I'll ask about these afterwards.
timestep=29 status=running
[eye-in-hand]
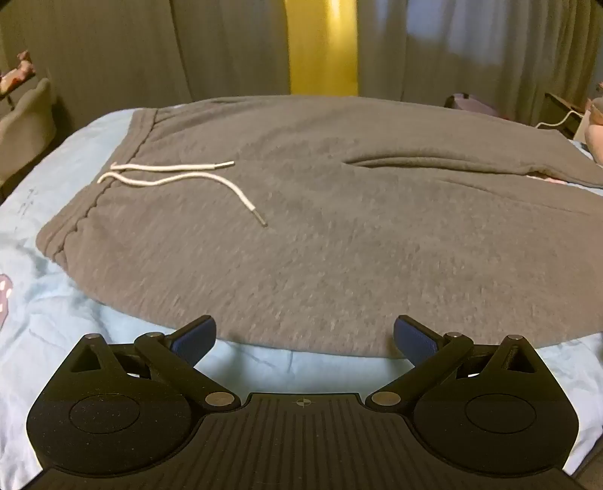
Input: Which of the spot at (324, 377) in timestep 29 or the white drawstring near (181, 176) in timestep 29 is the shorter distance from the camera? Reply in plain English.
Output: Comparing the spot at (324, 377) in timestep 29 and the white drawstring near (181, 176) in timestep 29, the smaller distance from the camera belongs to the spot at (324, 377) in timestep 29.
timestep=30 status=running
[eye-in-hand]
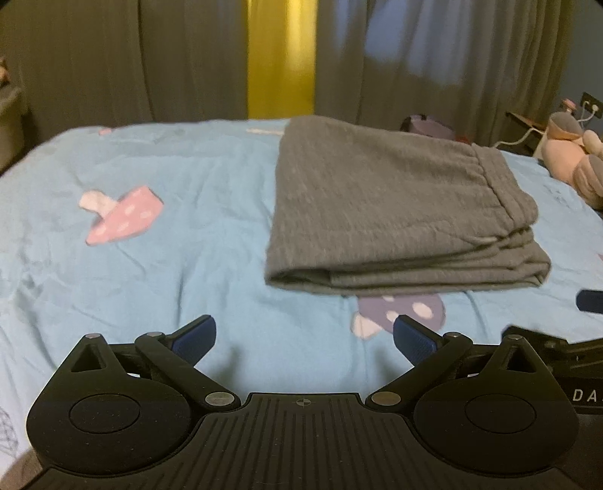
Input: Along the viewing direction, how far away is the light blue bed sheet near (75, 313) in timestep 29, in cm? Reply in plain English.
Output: Measured from the camera, the light blue bed sheet near (75, 313) in timestep 29 is 18.4 centimetres away.
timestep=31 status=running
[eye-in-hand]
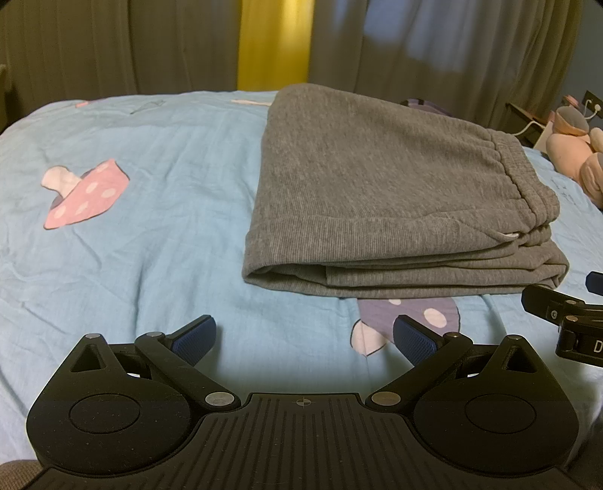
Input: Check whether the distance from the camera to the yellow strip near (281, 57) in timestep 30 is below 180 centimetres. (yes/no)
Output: yes
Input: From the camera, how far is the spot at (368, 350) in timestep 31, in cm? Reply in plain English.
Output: From the lens, the spot at (368, 350) in timestep 31 is about 17.2 centimetres away.
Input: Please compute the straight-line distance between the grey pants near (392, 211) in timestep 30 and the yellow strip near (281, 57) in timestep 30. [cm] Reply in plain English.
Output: Going straight from the grey pants near (392, 211) in timestep 30 to the yellow strip near (281, 57) in timestep 30 covers 91.5 centimetres.
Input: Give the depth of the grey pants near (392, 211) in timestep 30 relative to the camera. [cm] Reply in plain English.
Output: The z-distance from the camera to the grey pants near (392, 211) in timestep 30 is 25.1 centimetres.
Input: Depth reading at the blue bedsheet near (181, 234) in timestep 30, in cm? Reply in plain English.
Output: The scene depth at the blue bedsheet near (181, 234) in timestep 30 is 26.0 centimetres.
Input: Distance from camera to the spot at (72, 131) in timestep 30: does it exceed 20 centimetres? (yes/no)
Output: yes
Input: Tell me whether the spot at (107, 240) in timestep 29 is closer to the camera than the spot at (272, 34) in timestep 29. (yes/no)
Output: yes
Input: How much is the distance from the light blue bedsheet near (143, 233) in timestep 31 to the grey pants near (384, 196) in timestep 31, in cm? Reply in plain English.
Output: Going straight from the light blue bedsheet near (143, 233) in timestep 31 to the grey pants near (384, 196) in timestep 31 covers 18.5 centimetres.
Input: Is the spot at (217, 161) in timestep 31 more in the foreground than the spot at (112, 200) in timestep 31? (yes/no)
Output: no
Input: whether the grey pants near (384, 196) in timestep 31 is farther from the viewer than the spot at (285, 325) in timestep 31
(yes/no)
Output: yes
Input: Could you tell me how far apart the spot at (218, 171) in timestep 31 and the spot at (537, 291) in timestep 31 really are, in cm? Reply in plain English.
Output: The spot at (218, 171) in timestep 31 and the spot at (537, 291) in timestep 31 sit about 27.3 centimetres from each other.
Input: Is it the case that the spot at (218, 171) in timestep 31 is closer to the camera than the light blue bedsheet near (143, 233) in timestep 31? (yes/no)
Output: no
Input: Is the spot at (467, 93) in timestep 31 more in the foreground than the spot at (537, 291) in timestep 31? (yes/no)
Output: no
